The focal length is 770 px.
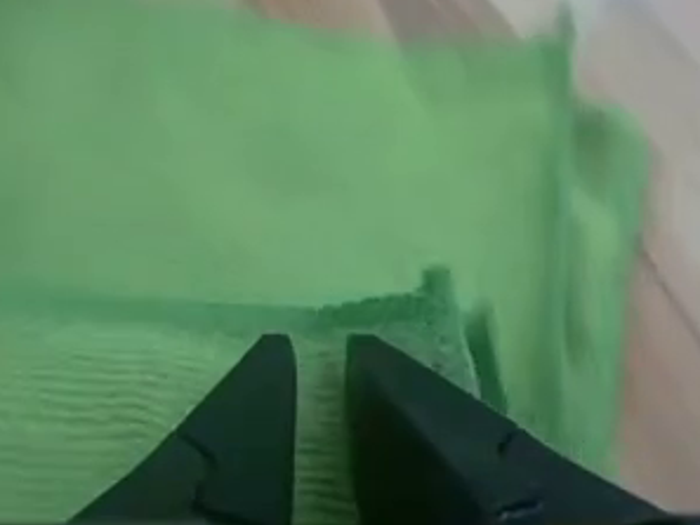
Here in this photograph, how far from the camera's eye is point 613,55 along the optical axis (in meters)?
0.234

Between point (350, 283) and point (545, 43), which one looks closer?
point (350, 283)

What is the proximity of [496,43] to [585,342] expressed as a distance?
0.107 meters

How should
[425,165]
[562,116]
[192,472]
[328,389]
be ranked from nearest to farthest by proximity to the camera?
1. [192,472]
2. [328,389]
3. [425,165]
4. [562,116]

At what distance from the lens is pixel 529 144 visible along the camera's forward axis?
0.196 metres

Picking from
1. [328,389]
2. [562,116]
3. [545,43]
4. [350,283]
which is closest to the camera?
[328,389]

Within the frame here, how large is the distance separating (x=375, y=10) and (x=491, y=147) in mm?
68

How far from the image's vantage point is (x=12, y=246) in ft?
0.496

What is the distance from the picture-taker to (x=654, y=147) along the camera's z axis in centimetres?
20.3

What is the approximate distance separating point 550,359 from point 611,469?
0.023 meters

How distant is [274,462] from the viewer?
0.228 ft

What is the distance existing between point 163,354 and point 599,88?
0.477ft

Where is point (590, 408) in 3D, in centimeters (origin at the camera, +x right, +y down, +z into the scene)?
(4.2, 2.6, 14.6)

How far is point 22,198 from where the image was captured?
160 mm

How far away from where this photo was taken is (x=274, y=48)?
0.691 feet

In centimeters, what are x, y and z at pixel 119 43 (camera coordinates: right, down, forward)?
(-6.4, -6.1, 20.4)

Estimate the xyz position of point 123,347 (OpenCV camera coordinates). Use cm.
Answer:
(-4.2, 1.6, 13.9)

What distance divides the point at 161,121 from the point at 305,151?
0.120ft

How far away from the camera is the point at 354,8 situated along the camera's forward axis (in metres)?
0.233

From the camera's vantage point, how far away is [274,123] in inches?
7.41

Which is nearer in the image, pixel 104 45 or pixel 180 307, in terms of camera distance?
pixel 180 307

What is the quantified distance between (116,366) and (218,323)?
21 millimetres

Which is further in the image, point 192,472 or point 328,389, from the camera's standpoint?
point 328,389
